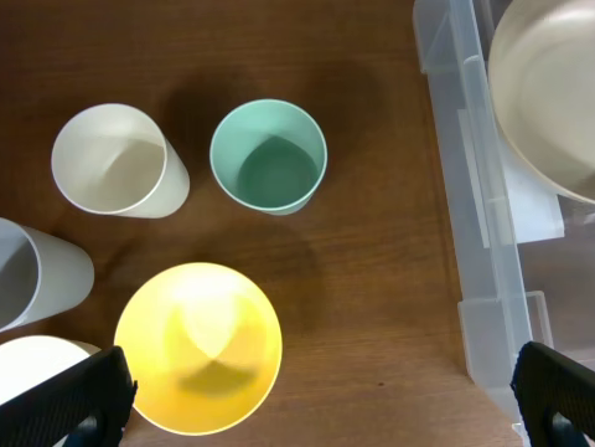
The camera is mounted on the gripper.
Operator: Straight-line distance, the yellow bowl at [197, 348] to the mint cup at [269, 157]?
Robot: 6.7 inches
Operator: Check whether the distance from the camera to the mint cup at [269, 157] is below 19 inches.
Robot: Yes
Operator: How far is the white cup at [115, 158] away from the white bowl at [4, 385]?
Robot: 7.5 inches
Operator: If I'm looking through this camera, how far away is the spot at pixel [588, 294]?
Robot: 12.6 inches
